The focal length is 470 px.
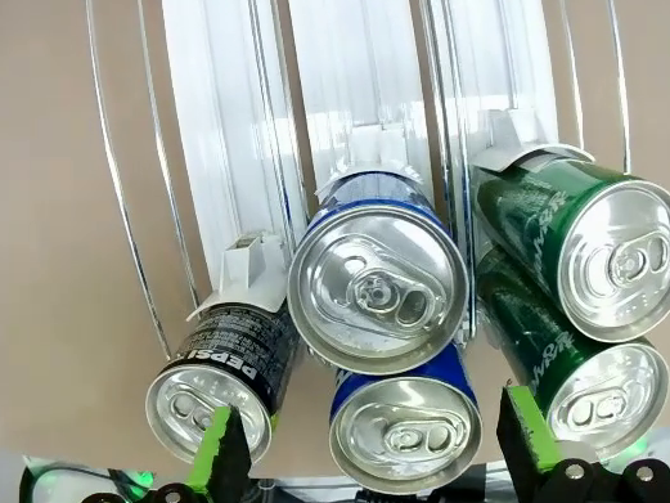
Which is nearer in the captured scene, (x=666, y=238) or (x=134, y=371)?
(x=666, y=238)

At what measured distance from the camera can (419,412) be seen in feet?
0.459

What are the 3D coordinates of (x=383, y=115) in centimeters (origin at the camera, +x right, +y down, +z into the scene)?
(2.6, -7.4, 24.5)

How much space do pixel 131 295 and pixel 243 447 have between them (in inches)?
7.97

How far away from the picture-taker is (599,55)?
0.747ft

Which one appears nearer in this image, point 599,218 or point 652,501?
point 652,501

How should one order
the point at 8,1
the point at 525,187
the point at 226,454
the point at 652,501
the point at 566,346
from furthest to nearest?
1. the point at 8,1
2. the point at 525,187
3. the point at 566,346
4. the point at 226,454
5. the point at 652,501

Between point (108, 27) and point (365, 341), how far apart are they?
0.809ft

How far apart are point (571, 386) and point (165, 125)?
247 mm

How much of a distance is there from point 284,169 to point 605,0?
0.719 feet

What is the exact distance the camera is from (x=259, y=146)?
25.3 cm

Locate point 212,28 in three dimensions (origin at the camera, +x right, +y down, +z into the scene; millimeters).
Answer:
(-68, -125, 235)

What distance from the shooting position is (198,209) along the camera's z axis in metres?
0.265

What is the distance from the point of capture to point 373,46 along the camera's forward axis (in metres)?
0.235

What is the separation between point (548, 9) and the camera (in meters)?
0.223

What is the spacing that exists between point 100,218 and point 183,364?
16.4 cm

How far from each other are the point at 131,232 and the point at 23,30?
6.55 inches

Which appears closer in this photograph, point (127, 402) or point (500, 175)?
point (500, 175)

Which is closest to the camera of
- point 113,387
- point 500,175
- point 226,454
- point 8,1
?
point 226,454

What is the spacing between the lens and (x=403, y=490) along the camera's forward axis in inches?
5.90

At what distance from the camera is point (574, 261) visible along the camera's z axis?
0.123m

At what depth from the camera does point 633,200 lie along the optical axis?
0.117 metres

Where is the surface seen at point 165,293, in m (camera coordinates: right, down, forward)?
(-0.111, 0.027, 0.291)
